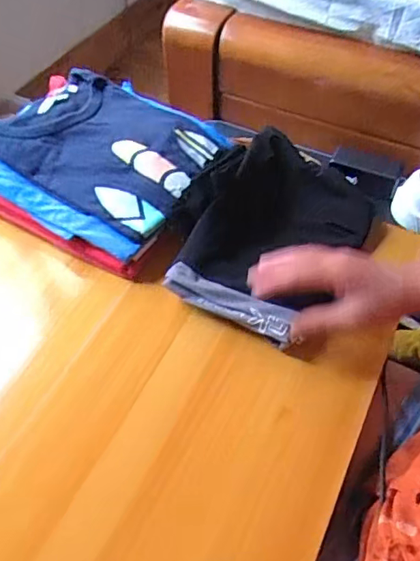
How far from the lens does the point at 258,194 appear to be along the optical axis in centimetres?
59.0

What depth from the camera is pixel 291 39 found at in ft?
3.16

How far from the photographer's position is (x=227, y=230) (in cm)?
56.6

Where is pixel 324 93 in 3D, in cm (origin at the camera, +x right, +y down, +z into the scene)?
(21.6, -35.1, 94.4)

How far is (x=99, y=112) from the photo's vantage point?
685mm

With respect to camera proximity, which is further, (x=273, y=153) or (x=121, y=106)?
(x=121, y=106)

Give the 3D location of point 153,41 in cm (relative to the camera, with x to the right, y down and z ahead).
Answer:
(-18.4, -78.6, 169.1)

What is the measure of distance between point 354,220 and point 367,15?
519mm

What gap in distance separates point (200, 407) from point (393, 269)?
0.23m

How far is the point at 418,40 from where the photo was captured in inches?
34.29

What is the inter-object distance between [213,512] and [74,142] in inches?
18.67

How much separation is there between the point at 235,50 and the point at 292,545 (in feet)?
2.87

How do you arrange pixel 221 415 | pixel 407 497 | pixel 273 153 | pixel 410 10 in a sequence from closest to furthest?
pixel 407 497
pixel 221 415
pixel 273 153
pixel 410 10

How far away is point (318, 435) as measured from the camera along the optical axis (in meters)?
0.46

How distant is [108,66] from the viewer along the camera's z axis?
6.263 feet

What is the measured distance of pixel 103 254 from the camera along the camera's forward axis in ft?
1.92

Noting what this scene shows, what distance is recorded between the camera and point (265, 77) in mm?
981

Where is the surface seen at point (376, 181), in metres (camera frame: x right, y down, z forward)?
(0.308, -0.181, 0.915)

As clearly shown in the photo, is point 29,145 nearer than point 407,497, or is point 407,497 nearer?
point 407,497

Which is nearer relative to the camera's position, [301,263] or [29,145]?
[301,263]

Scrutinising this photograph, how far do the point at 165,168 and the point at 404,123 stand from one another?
610 millimetres

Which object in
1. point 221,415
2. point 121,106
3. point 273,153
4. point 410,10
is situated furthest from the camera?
point 410,10

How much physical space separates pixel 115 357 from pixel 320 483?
24.4 cm
